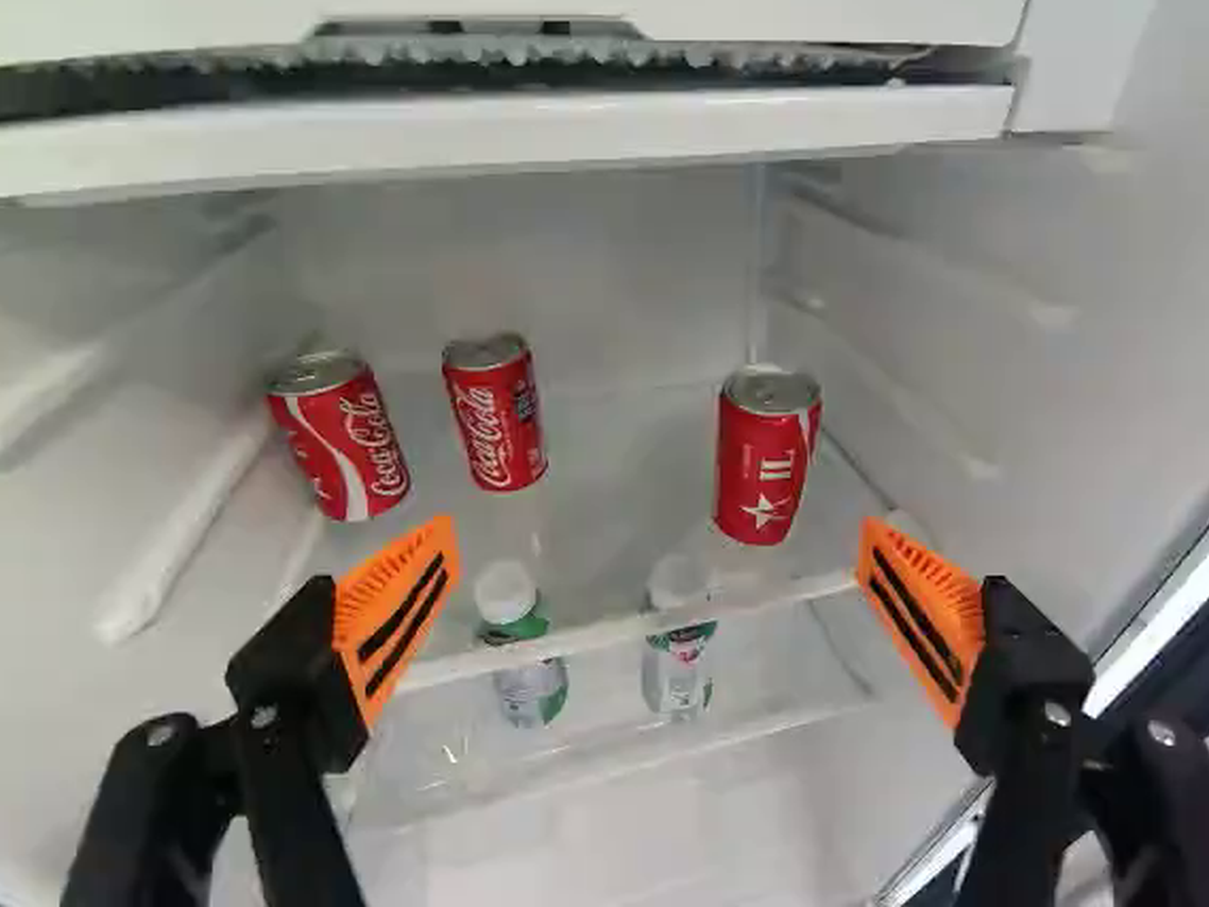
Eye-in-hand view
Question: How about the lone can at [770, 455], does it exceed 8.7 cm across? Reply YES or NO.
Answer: NO

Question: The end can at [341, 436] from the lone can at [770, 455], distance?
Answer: 25.4 cm

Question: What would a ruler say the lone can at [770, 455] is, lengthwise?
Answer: 11.1 cm

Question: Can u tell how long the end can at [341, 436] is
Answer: 11.1 cm

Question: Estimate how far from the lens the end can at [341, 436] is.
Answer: 30.5 cm

